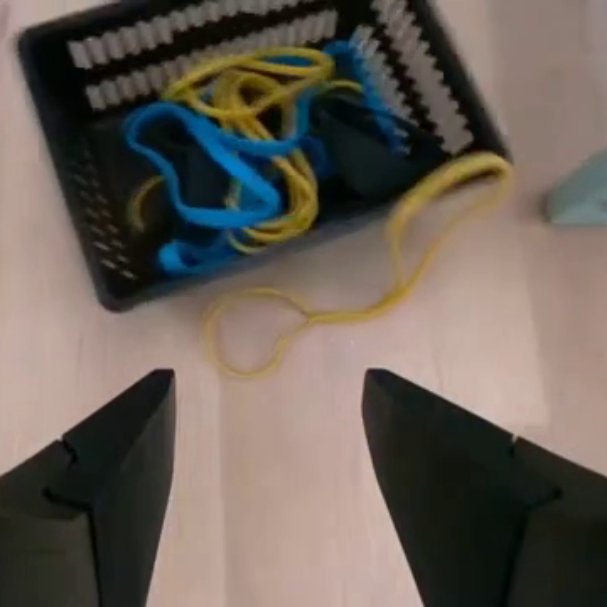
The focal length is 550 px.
Q1. you're the gripper. is the small black basket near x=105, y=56 less than 300 millimetres from your fingertips?
A1. Yes.

